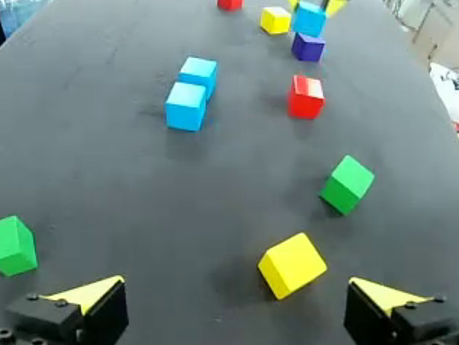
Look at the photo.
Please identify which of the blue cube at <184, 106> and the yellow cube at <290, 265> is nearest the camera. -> the yellow cube
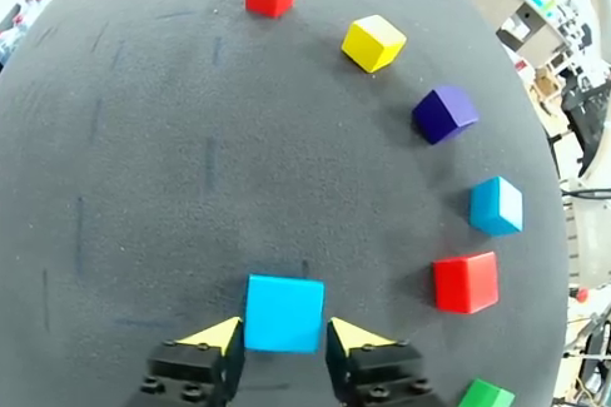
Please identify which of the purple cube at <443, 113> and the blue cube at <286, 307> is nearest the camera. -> the blue cube
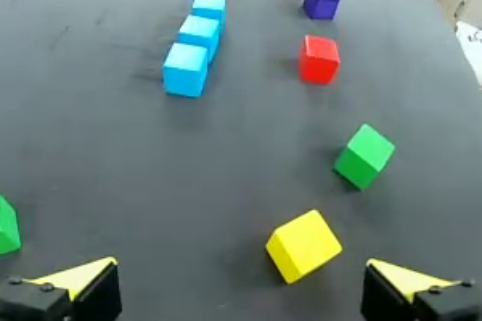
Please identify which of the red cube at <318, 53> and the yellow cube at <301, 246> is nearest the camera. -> the yellow cube
